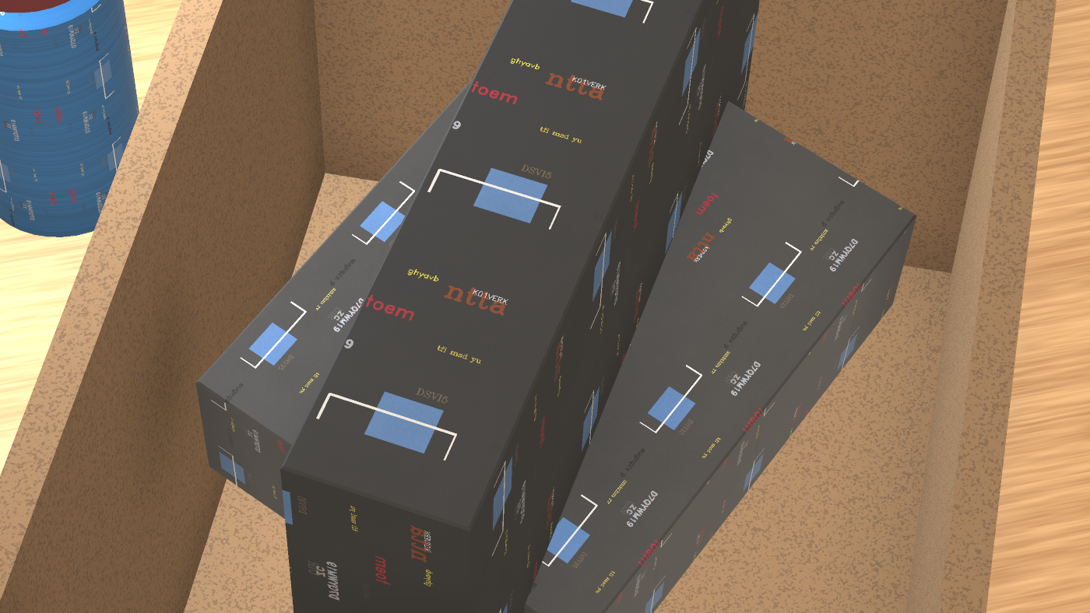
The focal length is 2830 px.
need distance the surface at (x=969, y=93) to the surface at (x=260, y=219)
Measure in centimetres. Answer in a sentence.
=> They're about 28.3 centimetres apart.
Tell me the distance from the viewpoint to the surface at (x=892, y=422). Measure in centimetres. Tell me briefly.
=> Approximately 114.8 centimetres.
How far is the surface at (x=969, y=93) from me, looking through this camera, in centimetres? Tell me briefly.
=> Somewhere near 111.1 centimetres.
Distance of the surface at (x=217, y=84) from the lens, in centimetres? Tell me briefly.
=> 100.1 centimetres or so.
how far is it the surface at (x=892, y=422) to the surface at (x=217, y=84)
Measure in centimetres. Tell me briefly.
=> Straight line: 32.2 centimetres.
